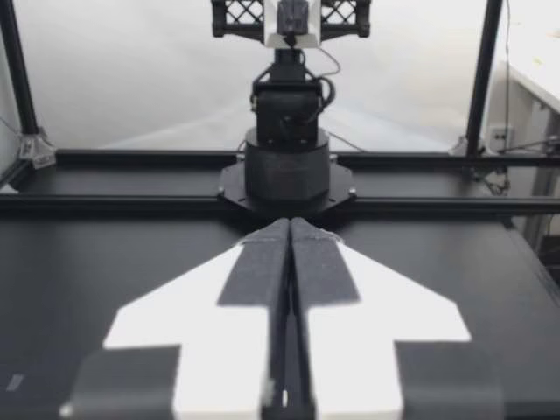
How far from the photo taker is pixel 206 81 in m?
1.02

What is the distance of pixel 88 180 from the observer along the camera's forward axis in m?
0.88

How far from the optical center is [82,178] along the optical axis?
2.910 feet

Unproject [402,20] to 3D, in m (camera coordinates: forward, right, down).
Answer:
(0.962, 0.182, -0.322)

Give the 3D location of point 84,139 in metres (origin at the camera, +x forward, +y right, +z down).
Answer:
(1.038, -0.396, -0.126)

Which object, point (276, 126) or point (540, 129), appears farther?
point (540, 129)

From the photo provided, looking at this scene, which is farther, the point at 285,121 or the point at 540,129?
the point at 540,129

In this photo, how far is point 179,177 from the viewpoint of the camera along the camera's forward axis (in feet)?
2.92

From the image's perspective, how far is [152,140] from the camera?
41.61 inches

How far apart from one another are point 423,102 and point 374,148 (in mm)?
124

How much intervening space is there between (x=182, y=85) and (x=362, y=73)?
327 millimetres

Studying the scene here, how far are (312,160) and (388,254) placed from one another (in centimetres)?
15.7

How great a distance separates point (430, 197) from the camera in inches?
31.25

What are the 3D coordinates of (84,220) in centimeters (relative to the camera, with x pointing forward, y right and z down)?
(76.7, -29.3, 1.8)

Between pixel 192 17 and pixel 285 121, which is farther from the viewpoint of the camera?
pixel 192 17

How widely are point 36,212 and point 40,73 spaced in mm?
311

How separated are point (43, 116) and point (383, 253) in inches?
26.88

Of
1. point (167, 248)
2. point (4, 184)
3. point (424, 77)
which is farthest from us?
point (424, 77)

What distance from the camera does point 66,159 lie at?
94.4 centimetres

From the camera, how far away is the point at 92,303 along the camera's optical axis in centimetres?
60.8

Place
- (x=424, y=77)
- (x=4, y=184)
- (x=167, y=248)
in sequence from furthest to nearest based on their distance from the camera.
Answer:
(x=424, y=77) → (x=4, y=184) → (x=167, y=248)

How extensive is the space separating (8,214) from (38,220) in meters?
0.05

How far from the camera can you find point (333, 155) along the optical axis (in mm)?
929
